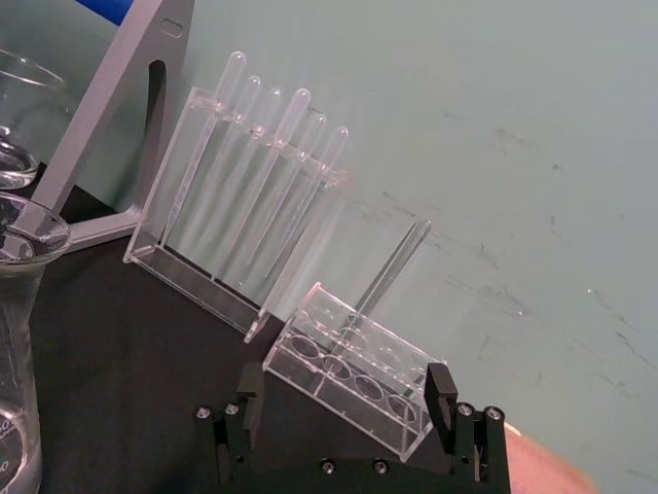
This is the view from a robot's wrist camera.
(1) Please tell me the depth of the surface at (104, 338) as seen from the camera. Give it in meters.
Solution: 0.312 m.
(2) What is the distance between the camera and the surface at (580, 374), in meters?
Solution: 0.391 m.
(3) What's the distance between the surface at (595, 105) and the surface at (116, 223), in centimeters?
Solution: 47.0 cm.
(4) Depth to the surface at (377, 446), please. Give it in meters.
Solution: 0.361 m.
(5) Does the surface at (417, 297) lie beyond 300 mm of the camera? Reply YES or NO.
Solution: YES.
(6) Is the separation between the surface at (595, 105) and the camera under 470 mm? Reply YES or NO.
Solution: YES.
